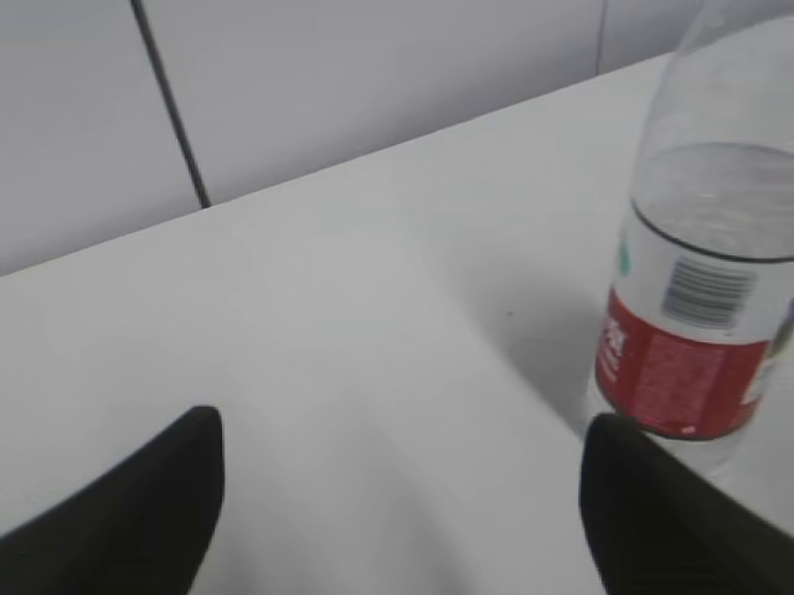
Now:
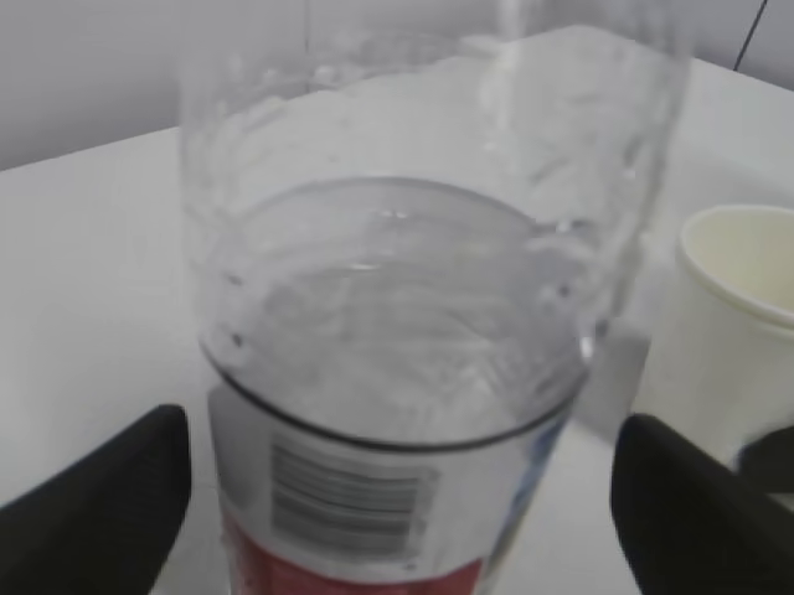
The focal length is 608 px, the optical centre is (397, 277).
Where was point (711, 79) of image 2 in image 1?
out of view
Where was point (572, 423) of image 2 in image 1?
out of view
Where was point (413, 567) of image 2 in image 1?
[731, 335]
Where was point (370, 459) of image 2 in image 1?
[723, 266]
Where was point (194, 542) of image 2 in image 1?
[551, 372]
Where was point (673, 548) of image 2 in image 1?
on the gripper
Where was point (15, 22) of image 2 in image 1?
[399, 44]
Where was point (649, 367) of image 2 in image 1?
out of view
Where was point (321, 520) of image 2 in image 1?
[691, 300]
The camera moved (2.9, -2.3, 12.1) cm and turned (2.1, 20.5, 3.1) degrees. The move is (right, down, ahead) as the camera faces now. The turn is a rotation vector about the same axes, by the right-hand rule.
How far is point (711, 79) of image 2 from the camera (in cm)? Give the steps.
Match in image 1: out of view, so can't triangulate
Depth: about 62.0 cm
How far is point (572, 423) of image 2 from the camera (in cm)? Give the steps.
Match in image 1: out of view, so can't triangulate
Depth: about 23.7 cm
